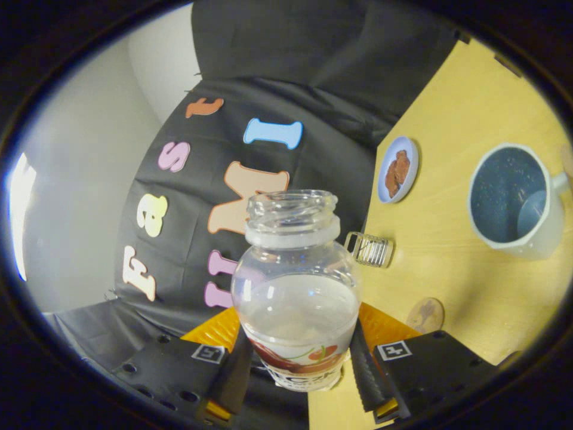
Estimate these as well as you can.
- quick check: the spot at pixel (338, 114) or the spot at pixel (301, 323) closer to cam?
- The spot at pixel (301, 323)
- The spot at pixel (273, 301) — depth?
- About 7.5 cm
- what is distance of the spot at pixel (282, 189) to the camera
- About 80.3 cm
